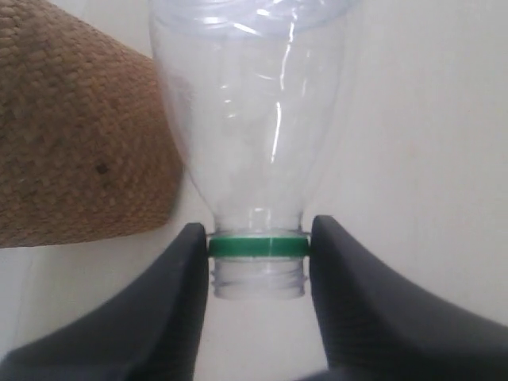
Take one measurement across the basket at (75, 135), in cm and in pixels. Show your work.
Real size ≈ 18.0 cm
Opposite edges: (90, 26), (90, 240)
Size in the image = 240 - 26 = 214 px
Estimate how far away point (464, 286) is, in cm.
26.1
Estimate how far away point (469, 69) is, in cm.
29.1
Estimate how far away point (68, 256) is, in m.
0.452
